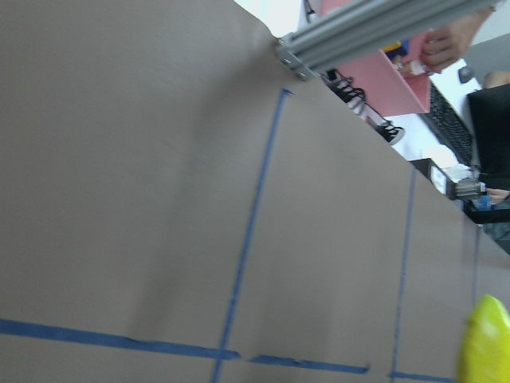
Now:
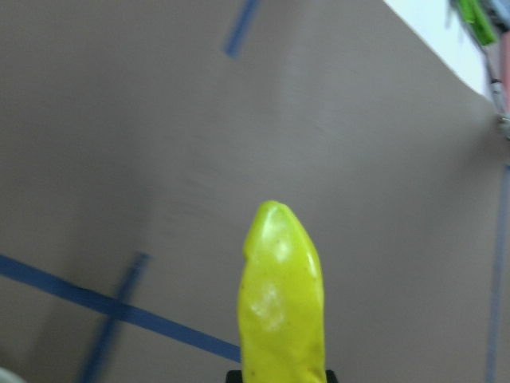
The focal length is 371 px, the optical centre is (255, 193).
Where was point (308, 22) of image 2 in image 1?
out of view
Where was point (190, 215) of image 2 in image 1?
out of view
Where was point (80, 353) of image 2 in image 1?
out of view
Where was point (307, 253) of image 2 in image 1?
moved
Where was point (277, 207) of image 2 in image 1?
moved
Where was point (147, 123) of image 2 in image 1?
out of view
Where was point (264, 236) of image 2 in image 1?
moved
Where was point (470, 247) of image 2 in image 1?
[205, 160]
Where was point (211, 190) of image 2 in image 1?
out of view
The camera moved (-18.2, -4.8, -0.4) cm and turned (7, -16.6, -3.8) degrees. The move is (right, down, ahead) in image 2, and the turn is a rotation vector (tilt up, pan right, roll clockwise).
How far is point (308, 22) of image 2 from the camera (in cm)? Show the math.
In image 1: out of view, so can't triangulate
Depth by eye ≈ 34.8 cm
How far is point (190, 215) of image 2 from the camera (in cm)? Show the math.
In image 1: out of view, so can't triangulate
Depth by eye ≈ 26.1 cm
